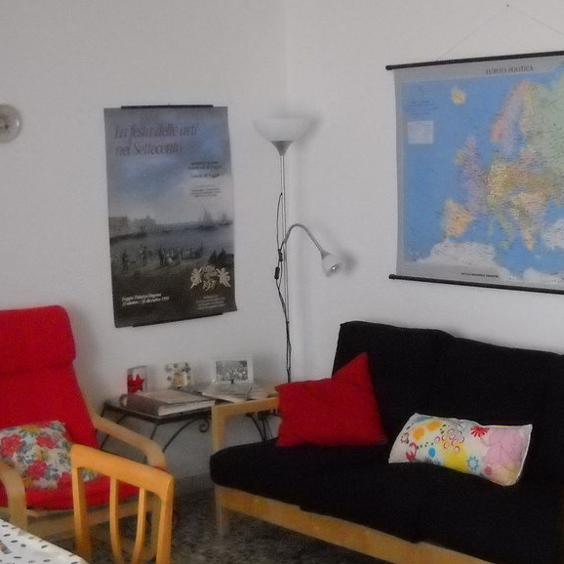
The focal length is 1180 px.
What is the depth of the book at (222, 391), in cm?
536.3
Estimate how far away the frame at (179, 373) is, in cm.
558.3
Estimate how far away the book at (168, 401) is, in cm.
524.5
